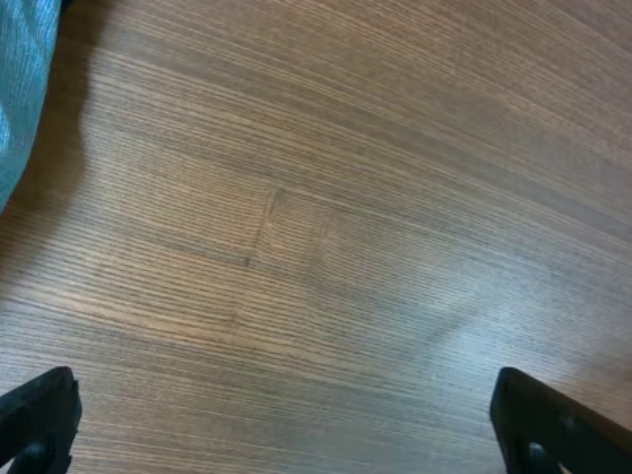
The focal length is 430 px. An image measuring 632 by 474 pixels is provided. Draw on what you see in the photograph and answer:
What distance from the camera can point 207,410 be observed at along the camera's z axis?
238 mm

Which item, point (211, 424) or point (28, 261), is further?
point (211, 424)

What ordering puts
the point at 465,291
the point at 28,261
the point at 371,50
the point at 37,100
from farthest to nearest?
the point at 465,291 → the point at 371,50 → the point at 28,261 → the point at 37,100

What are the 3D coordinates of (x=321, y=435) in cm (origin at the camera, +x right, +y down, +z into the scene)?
(0.3, 12.2, 26.2)

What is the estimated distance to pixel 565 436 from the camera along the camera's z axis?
0.07m

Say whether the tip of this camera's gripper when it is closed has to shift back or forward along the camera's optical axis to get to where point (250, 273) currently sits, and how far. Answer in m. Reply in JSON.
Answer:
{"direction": "forward", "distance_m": 0.148}

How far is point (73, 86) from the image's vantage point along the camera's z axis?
209mm

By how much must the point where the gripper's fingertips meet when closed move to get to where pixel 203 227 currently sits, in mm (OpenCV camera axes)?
(-55, -39, 139)

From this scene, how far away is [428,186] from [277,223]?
10.3 centimetres

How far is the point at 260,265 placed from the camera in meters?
0.24

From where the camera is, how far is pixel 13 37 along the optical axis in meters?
0.16

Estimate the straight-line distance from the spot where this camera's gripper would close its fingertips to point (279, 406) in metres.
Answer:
0.17

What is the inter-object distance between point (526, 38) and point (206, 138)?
9.10 inches

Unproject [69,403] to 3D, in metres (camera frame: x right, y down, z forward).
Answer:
(-0.053, 0.036, 0.088)

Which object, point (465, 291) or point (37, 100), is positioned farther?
point (465, 291)

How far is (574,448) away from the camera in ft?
0.23

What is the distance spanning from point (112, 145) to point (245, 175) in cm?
7.2

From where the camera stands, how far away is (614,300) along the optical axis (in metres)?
0.34

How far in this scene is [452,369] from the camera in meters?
0.29

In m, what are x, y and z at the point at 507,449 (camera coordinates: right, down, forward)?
(0.040, 0.045, 0.092)

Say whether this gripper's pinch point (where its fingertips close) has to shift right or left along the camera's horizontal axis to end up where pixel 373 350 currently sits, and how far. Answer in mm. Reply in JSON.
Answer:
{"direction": "right", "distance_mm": 42}

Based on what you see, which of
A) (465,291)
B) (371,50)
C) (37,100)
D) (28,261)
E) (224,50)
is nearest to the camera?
(37,100)

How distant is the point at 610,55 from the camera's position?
327 mm

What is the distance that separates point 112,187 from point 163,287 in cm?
5.9

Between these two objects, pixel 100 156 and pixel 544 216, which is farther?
pixel 544 216

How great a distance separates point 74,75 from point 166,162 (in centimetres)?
6.2

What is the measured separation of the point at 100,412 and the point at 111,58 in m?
0.19
